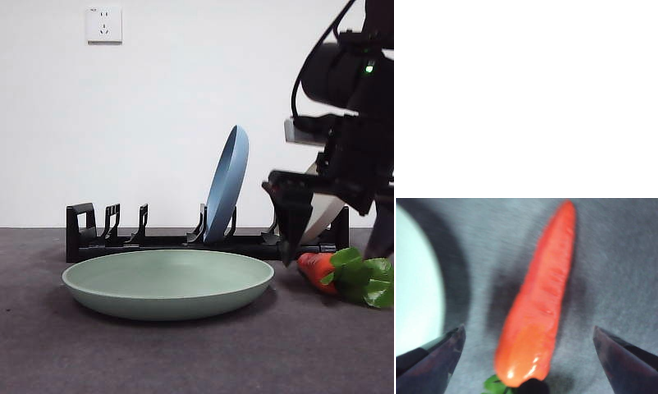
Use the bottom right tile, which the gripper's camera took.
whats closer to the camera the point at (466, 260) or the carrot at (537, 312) The carrot at (537, 312).
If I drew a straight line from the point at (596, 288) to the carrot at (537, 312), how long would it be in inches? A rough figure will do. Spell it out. Two inches.
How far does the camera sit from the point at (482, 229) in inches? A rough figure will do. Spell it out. Six inches.
